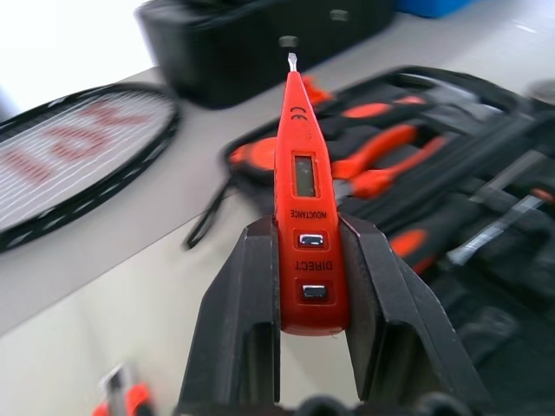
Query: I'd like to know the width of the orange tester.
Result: 16 millimeters
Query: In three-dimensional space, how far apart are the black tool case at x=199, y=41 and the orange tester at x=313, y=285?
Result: 362 millimeters
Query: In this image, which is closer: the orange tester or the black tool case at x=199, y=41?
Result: The orange tester
